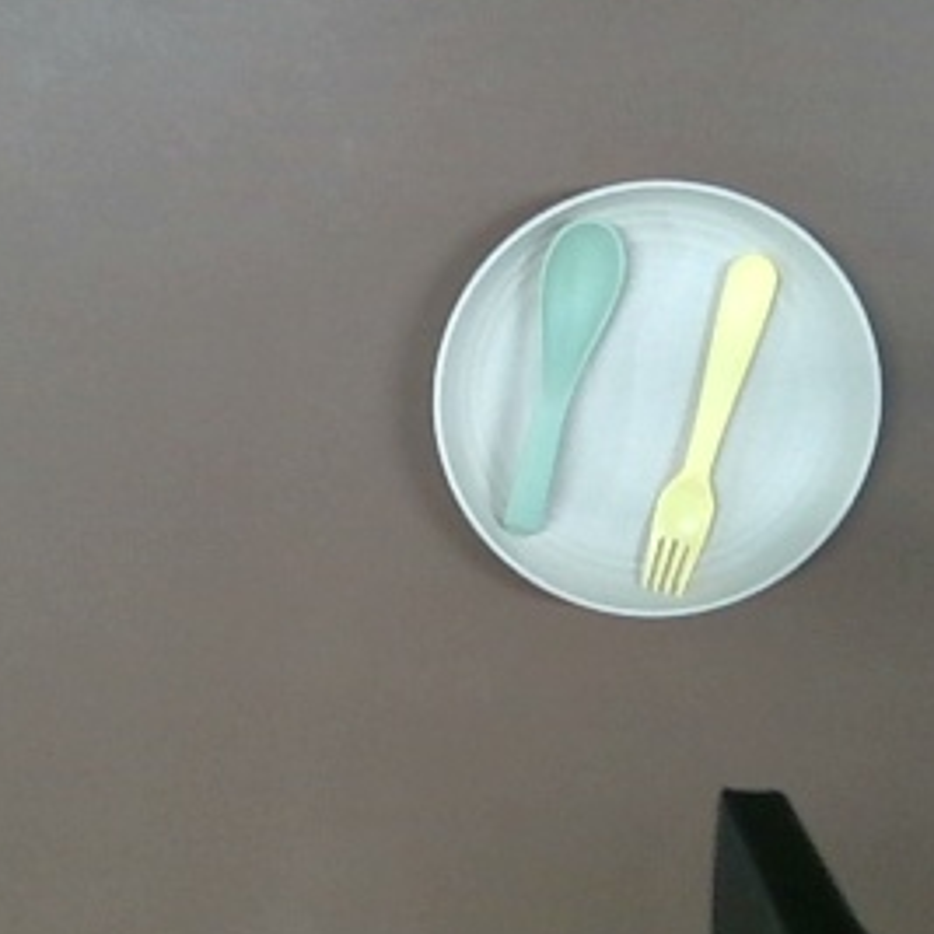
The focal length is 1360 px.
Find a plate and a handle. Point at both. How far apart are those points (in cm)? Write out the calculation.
Plate: at (806, 418), depth ~ 62.4 cm
Handle: at (746, 295), depth ~ 61.2 cm
Gap in the image plane ~ 6.4 cm
Depth gap = 62.4 - 61.2 = 1.2 cm
Distance = sqrt(gap in the image plane**2 + depth gap**2) = sqrt(6.4**2 + 1.2**2) = 6.5 cm
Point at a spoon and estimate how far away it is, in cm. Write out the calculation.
Position in the image: (582, 278)
Edge pixels: (518, 535), (595, 226)
Size in pixels = sqrt((595 - 518)**2 + (535 - 226)**2) = 318 px
Real size ~ 14.6 cm
Depth = focal length * real size / size in pixels = 1360 * 14.6 / 318 = 62.4 cm
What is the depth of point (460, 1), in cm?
61.0
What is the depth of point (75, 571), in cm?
65.4
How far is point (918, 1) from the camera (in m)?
0.602
